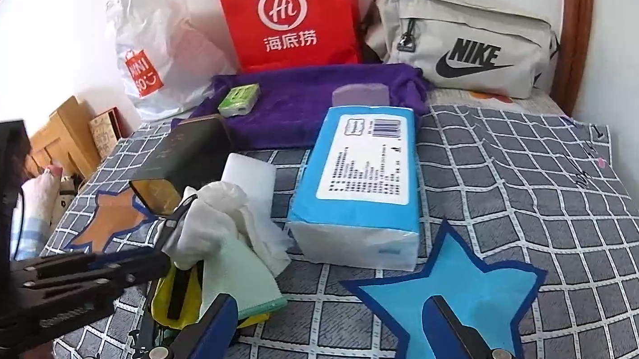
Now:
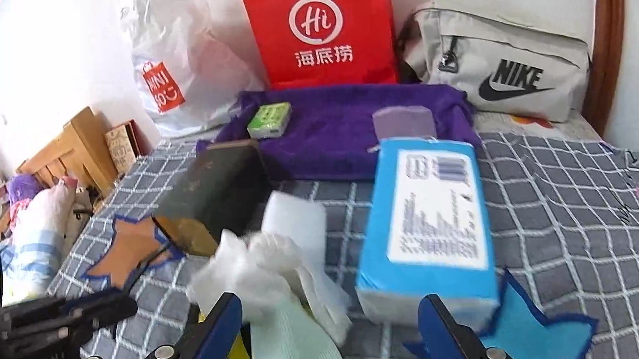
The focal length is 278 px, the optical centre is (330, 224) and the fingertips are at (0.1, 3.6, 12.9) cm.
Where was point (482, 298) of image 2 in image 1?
[404, 231]
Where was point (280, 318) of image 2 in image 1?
[224, 249]
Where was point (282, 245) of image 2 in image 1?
[229, 190]
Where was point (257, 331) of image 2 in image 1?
[206, 263]
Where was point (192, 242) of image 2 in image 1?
[164, 206]
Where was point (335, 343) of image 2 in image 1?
[273, 274]
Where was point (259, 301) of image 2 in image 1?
[207, 235]
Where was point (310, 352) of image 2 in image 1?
[250, 283]
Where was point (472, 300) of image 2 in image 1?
[393, 233]
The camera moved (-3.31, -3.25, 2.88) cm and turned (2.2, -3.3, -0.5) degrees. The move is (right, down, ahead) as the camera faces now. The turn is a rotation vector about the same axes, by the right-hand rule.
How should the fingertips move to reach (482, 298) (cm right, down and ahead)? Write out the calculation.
Match in image 1: (404, 231)
Lens distortion: too large to triangulate
Depth ≈ 13.9 cm
Right of the camera ≈ 8.8 cm
Down from the camera ≈ 4.3 cm
From the fingertips = (right, down, depth) − fingertips = (8.8, 4.3, 13.9) − (0.1, 3.6, 12.9) = (8.7, 0.7, 1.0) cm
Between the fingers? no
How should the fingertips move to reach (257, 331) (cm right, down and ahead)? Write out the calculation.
Match in image 1: (206, 263)
Lens distortion: too large to triangulate
Depth ≈ 15.4 cm
Right of the camera ≈ -4.4 cm
Down from the camera ≈ 6.5 cm
From the fingertips = (right, down, depth) − fingertips = (-4.4, 6.5, 15.4) − (0.1, 3.6, 12.9) = (-4.5, 2.9, 2.5) cm
Between the fingers? no
